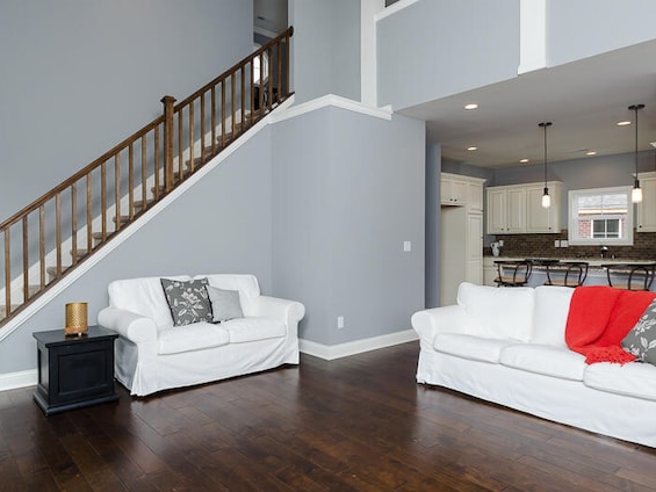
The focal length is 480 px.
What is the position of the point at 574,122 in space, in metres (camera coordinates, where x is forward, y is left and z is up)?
(6.40, -3.21, 1.62)

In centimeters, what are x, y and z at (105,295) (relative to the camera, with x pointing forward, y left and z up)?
(448, 210, -46)

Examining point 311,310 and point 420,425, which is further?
point 311,310

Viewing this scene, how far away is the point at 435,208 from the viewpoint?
7.27m

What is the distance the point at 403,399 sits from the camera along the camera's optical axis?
149 inches

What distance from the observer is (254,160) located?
5.56 m

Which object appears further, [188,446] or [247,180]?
[247,180]

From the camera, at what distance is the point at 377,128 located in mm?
5477

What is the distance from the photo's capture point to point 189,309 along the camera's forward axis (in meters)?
4.41

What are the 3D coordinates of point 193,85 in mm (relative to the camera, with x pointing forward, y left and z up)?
(6552, 1848, 2204)

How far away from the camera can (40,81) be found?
5.19 meters

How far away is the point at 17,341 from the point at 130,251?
1.22m

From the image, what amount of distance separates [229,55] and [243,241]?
314 centimetres

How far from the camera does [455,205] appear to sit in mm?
8352

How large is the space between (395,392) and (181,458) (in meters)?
1.85

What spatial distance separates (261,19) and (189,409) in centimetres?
633

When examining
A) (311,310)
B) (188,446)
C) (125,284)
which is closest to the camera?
(188,446)

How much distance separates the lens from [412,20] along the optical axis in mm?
5316

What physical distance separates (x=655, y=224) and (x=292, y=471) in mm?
7770

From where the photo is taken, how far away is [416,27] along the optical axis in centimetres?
529

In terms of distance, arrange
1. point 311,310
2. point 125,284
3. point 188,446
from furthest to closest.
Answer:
point 311,310
point 125,284
point 188,446

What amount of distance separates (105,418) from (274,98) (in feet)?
17.0

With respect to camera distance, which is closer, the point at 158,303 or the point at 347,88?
the point at 158,303
